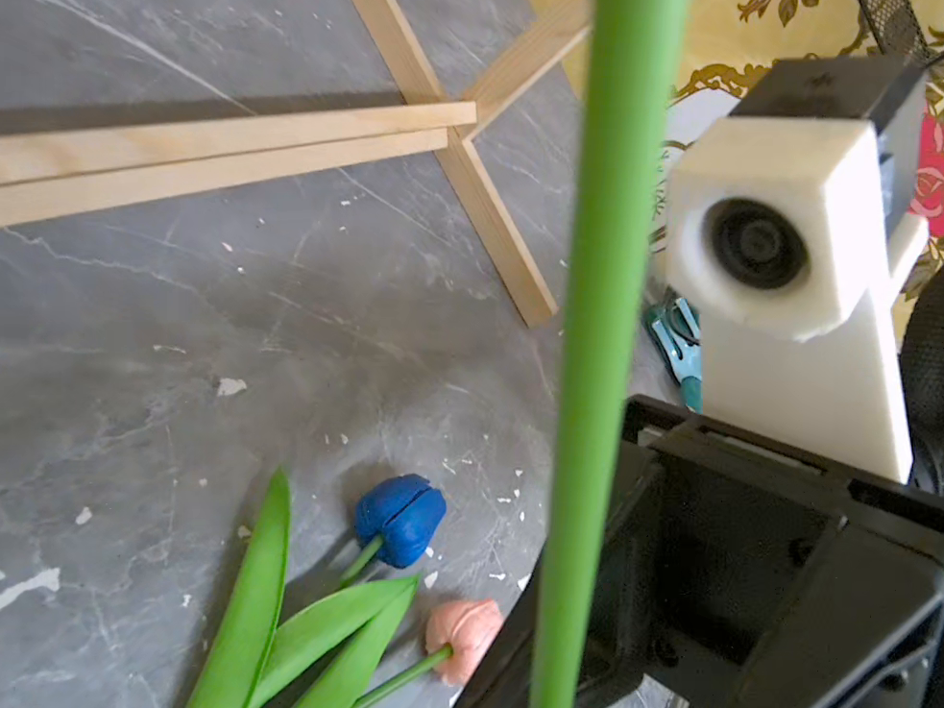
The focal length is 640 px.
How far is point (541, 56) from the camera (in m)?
0.385
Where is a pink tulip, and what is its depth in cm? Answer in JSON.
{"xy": [465, 624], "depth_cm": 29.8}
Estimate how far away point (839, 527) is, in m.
0.134
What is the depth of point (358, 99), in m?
0.401
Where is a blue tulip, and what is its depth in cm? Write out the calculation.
Location: (401, 512)
Opposite edges: (369, 490), (429, 541)
Span in pixels = sqrt((429 - 369)^2 + (541 - 490)^2) = 79 px
Real span: about 3.5 cm
Distance = focal length * real span / span in pixels = 640 * 3.5 / 79 = 28.4 cm
